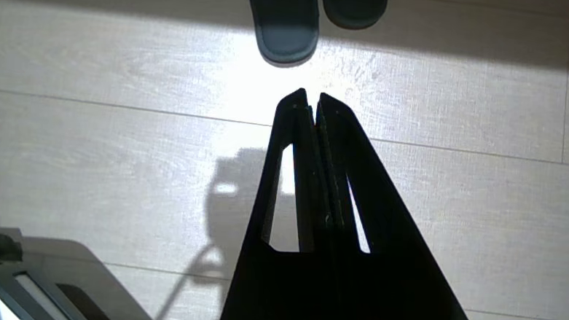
1. What's the depth of point <192, 288> in this frame?
A. 588 millimetres B. 277 millimetres
A. 588 millimetres
2. How far away does point <481, 113> sit from the point where this was shot?
A. 363 millimetres B. 218 millimetres C. 606 millimetres D. 1009 millimetres
C. 606 millimetres
3. Point <174, 28> to point <213, 228>, how far?
A. 262 millimetres B. 152 millimetres C. 453 millimetres
A. 262 millimetres
4. What's the spatial distance between point <294, 80> and point <44, 170>?
A. 204 millimetres B. 337 millimetres
B. 337 millimetres
5. Find the depth of point <103, 119>.
A. 124 millimetres B. 271 millimetres C. 1293 millimetres D. 592 millimetres
D. 592 millimetres
6. How far is point <213, 228> from me, looking through this camera?
A. 305 millimetres B. 592 millimetres
B. 592 millimetres
